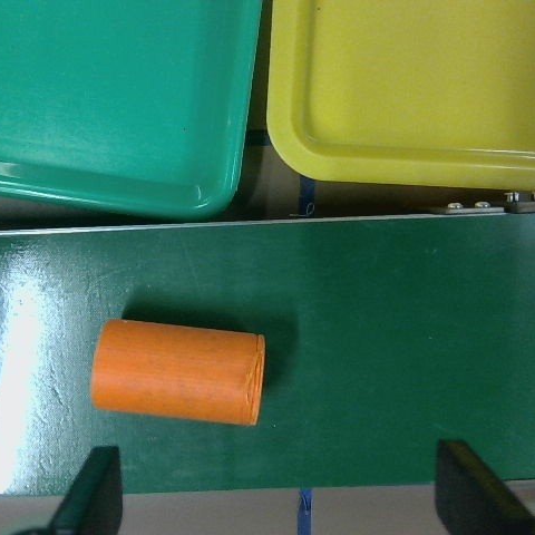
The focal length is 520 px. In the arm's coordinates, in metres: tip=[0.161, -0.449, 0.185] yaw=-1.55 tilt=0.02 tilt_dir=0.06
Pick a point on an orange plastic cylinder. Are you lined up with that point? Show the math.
Orange plastic cylinder: pixel (153, 368)
Where the gripper would land: (261, 368)
Offset right in the image: about -0.053 m
Offset up in the image: about 0.001 m
Image right, in the arm's axes = (cos(yaw), sin(yaw)) = (cos(-1.55), sin(-1.55)) = (0.021, -1.000)
Image up, in the arm's axes = (-sin(yaw), cos(yaw)) = (1.000, 0.021)
Move = offset right * image right + offset up * image up = -0.053 * (0.021, -1.000) + 0.001 * (1.000, 0.021) = (0.000, 0.053) m
Goal = tip + move = (0.161, -0.449) + (0.000, 0.053) = (0.161, -0.396) m
Distance to move = sqrt(0.000^2 + 0.053^2) = 0.053 m
Lined up (within 0.02 m)? 0.053 >= 0.02, so no
